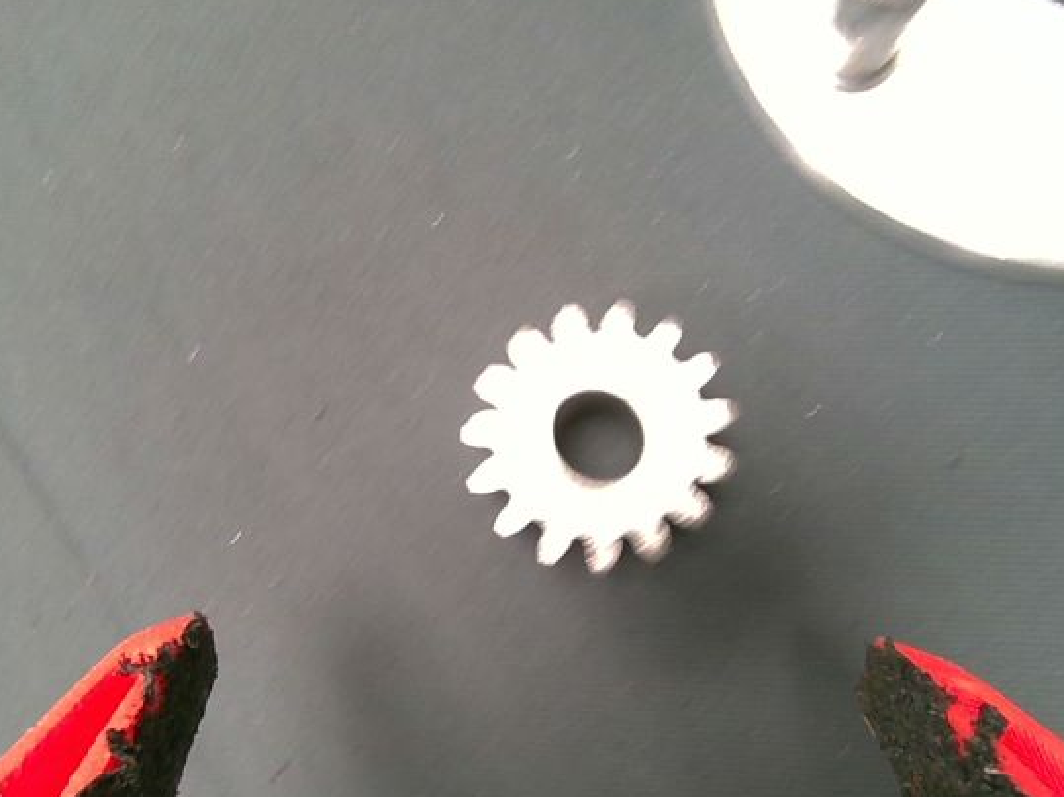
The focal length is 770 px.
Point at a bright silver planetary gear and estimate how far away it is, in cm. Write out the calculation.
Position in the image: (606, 361)
Opposite edges: (512, 367), (698, 523)
Size in pixels = sqrt((698 - 512)**2 + (523 - 367)**2) = 243 px
Actual size ~ 3.8 cm
Depth = focal length * actual size / size in pixels = 770 * 3.8 / 243 = 12.0 cm
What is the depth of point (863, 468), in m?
0.14
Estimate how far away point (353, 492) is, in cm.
14.7
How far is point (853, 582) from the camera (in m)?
0.13
